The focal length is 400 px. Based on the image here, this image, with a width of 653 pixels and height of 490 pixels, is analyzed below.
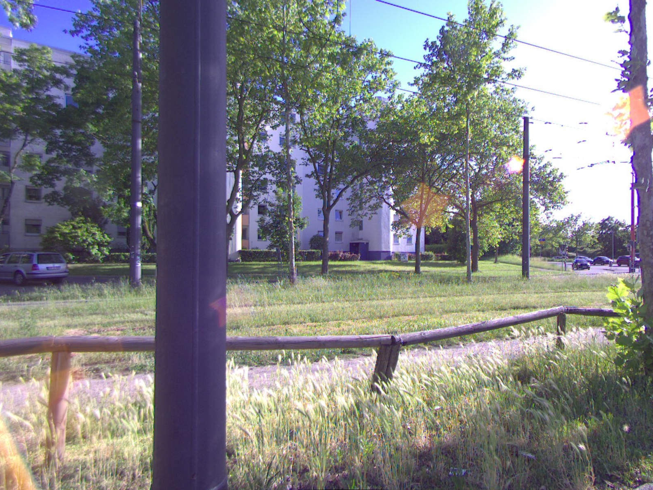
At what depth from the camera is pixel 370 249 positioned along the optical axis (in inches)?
2044

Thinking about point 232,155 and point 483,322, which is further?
point 232,155

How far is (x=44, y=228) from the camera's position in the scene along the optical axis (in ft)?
121

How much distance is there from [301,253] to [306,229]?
6.63 m

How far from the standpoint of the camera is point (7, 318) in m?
8.18

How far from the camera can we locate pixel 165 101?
1.82m

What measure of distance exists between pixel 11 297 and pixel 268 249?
102ft

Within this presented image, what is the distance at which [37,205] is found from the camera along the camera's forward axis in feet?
120

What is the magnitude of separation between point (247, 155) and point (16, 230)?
2559 centimetres

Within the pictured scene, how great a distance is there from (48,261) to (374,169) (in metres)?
20.9

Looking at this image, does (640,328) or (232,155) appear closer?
(640,328)

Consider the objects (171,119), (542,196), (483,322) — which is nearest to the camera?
(171,119)

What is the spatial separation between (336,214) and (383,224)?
23.1ft

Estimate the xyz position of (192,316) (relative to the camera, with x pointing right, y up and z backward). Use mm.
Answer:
(-2554, -1319, -7877)

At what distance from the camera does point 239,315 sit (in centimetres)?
807

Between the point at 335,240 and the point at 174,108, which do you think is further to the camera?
the point at 335,240

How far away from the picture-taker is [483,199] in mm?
36785

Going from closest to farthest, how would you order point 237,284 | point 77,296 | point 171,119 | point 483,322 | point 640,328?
point 171,119 < point 640,328 < point 483,322 < point 77,296 < point 237,284

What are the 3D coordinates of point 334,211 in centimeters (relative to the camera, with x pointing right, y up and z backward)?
(113, 450, -5643)

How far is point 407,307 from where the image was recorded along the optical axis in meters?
9.79

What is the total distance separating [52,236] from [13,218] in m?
6.11

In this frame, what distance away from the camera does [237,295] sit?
11.5 m

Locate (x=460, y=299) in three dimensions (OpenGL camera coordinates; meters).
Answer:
(3.67, -1.42, -10.77)
